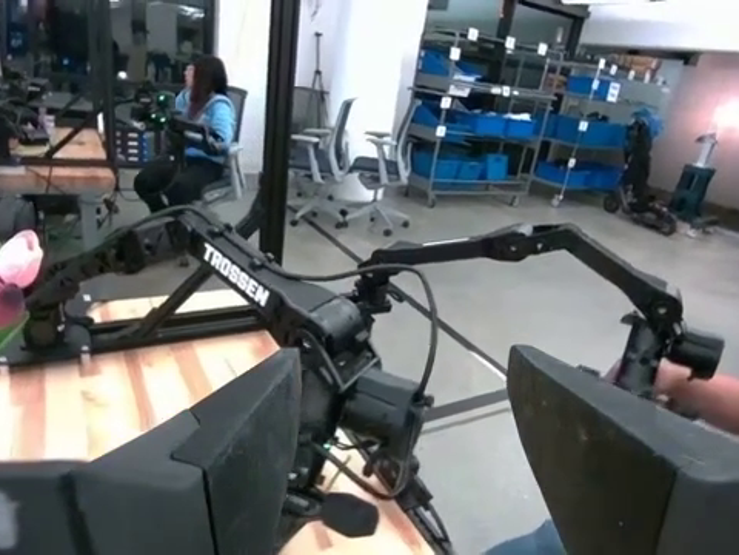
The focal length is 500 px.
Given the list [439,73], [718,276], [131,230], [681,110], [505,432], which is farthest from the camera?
[681,110]

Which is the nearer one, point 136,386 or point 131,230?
point 131,230

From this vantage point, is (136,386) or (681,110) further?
(681,110)

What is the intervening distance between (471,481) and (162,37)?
4.209m

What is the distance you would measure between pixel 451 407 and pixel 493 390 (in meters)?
0.304

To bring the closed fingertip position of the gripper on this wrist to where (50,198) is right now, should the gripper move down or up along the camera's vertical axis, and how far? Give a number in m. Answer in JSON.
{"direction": "up", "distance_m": 0.304}

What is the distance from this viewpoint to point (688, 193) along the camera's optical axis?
566.4cm

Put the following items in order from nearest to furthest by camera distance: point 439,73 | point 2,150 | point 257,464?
point 257,464, point 2,150, point 439,73

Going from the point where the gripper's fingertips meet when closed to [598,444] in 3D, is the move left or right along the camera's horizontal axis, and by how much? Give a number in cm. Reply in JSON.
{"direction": "right", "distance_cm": 2.5}

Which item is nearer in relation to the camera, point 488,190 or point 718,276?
point 718,276

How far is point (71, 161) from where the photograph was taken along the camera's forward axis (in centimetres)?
187.1

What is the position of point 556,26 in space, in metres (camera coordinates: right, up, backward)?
(2.121, 2.840, -5.667)

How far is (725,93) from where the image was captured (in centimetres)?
535.1

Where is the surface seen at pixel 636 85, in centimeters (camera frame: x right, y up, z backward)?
(312.4, 224.3, -584.3)

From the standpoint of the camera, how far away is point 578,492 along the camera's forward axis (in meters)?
0.079

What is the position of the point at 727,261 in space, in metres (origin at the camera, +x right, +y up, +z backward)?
(3.588, 0.162, -4.997)

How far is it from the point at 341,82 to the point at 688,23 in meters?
3.850

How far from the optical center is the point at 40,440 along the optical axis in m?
0.609

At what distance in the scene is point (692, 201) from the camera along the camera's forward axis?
566.4 cm

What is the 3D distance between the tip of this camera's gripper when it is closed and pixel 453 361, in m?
2.617

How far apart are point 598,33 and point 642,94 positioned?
88.5 centimetres

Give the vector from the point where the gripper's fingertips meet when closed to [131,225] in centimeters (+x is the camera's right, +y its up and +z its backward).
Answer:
(-28.1, 7.9, -45.6)

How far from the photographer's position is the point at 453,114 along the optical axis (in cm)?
522.5

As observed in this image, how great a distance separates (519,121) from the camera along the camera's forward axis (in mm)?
5525

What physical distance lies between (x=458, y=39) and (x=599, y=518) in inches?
221.30

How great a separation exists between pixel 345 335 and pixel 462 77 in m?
5.169

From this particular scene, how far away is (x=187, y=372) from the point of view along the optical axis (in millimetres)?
785
